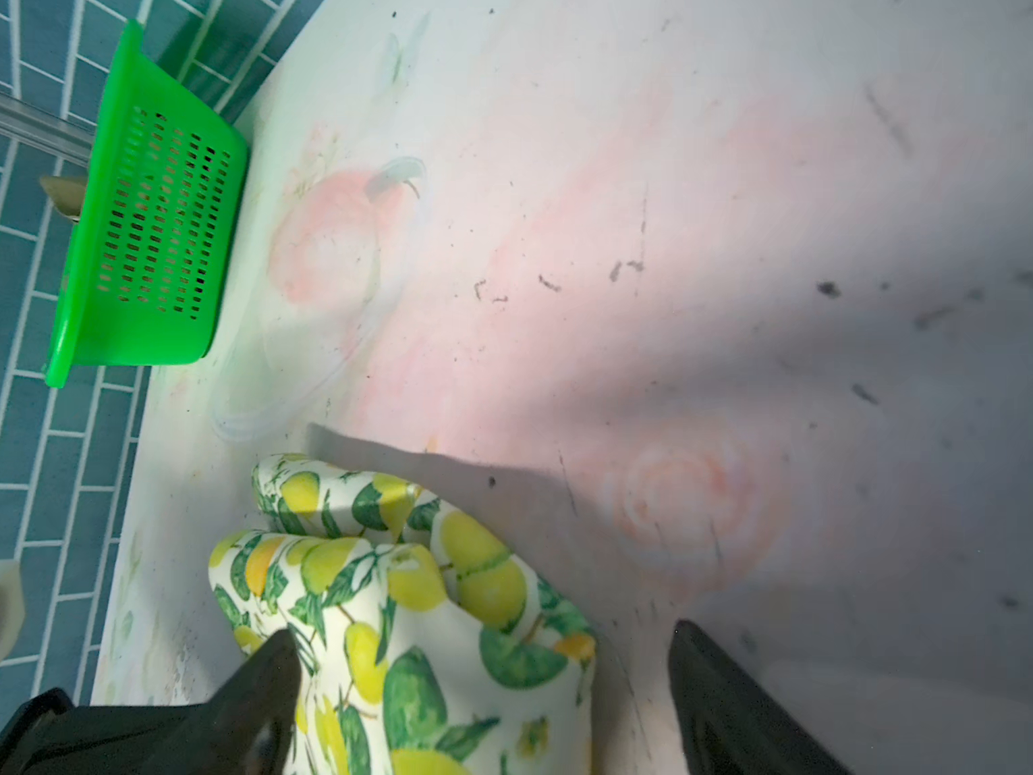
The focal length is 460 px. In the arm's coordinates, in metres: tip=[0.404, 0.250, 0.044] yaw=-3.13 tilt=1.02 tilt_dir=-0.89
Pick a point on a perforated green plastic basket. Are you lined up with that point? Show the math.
Perforated green plastic basket: at (167, 160)
Going straight down, the gripper lands at: (516, 630)
Gap right in the picture: about -0.301 m
Gap up in the picture: about 0.269 m
Picture right, in the arm's axes = (cos(yaw), sin(yaw)) = (cos(-3.13), sin(-3.13)) = (-1.000, -0.012)
Picture up, in the arm's axes = (-sin(yaw), cos(yaw)) = (0.012, -1.000)
Move = gap right * picture right + gap up * picture up = -0.301 * (-1.000, -0.012) + 0.269 * (0.012, -1.000) = (0.304, -0.265) m
Target = tip + move = (0.404, 0.250) + (0.304, -0.265) = (0.708, -0.015) m
Length of the move = sqrt(0.304^2 + (-0.265)^2) = 0.403 m
Lined up (within 0.02 m)? 0.403 >= 0.02, so no
